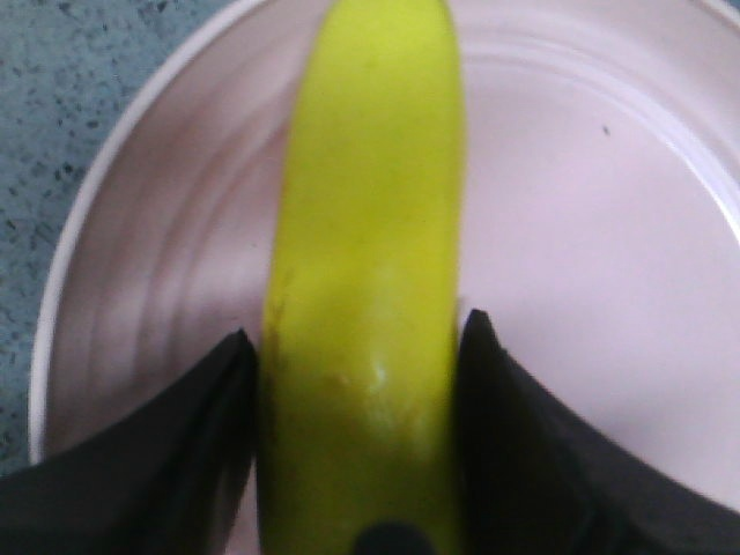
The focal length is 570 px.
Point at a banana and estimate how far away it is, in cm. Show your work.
Location: (364, 266)
Endpoints: (270, 276), (456, 278)
Size in the image = √((456 − 270)² + (278 − 276)²) = 186 px
Real size ≈ 3.8 cm
Distance = focal length × real size ÷ size in the image = 570 × 3.8 ÷ 186 = 11.6 cm
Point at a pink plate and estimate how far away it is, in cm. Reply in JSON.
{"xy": [602, 231], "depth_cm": 15.3}
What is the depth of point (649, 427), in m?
0.148
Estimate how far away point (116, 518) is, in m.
0.062
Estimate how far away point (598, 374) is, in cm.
14.8
